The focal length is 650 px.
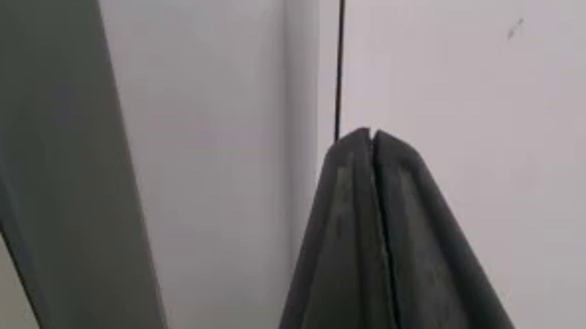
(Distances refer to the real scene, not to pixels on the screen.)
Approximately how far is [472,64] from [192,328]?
632 mm

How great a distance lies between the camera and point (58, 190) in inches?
18.82

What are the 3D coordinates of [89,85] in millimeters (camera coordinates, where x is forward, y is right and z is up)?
(567, -175, 68)

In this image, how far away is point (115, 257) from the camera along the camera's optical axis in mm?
630

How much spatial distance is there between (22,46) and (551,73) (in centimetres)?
32.8

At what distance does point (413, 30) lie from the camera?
34.1cm

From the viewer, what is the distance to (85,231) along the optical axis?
536 millimetres

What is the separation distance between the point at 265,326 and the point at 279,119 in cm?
33.0

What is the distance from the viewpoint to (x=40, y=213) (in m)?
0.44

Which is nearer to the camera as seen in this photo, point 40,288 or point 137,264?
point 40,288

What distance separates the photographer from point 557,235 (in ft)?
1.37

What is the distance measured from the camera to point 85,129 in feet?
1.80

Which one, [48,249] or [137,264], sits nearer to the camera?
[48,249]

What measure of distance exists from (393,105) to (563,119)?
103 millimetres

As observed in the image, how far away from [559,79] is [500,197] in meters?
0.08

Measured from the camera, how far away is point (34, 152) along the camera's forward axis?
44.0cm

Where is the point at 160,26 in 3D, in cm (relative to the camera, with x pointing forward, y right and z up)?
(61.4, -12.3, 12.9)

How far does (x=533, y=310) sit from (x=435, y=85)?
0.21m

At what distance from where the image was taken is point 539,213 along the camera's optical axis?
0.41 meters

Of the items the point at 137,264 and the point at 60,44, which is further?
the point at 137,264

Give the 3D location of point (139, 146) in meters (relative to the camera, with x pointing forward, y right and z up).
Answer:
(0.690, -0.161, 0.018)
